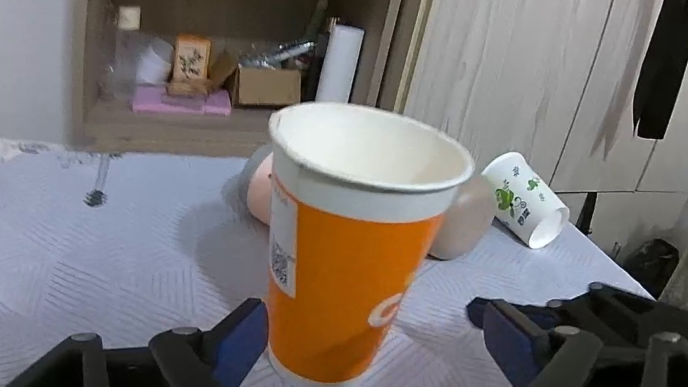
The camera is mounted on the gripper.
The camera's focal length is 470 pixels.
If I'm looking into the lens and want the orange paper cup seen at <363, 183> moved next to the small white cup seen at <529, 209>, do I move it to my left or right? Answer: left
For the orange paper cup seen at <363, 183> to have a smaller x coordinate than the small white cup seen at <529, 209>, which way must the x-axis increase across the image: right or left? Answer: right
